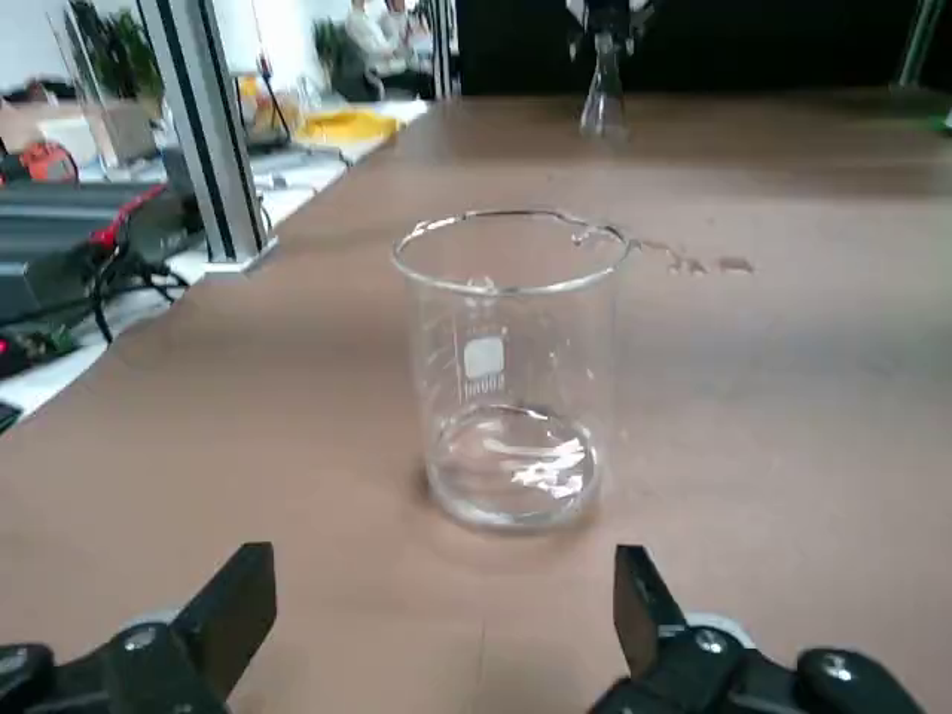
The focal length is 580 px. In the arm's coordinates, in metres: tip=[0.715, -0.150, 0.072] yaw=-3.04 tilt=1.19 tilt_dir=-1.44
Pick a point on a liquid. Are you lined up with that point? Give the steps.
Liquid: at (510, 467)
Where the gripper would land if lowered straight down: (470, 706)
Gap right in the picture ≈ 0.018 m
Gap up in the picture ≈ 0.115 m
Picture right, in the arm's axes = (cos(yaw), sin(yaw)) = (cos(-3.04), sin(-3.04)) = (-0.995, -0.101)
Picture up, in the arm's axes = (-sin(yaw), cos(yaw)) = (0.101, -0.995)
Move = gap right · picture right + gap up · picture up = 0.018 · (-0.995, -0.101) + 0.115 · (0.101, -0.995) = (-0.006, -0.116) m
Target = tip + move = (0.715, -0.150) + (-0.006, -0.116) = (0.709, -0.266) m
Length of the move = √((-0.006)² + (-0.116)²) = 0.116 m
Lined up (within 0.02 m)? 0.116 ≥ 0.02, so no
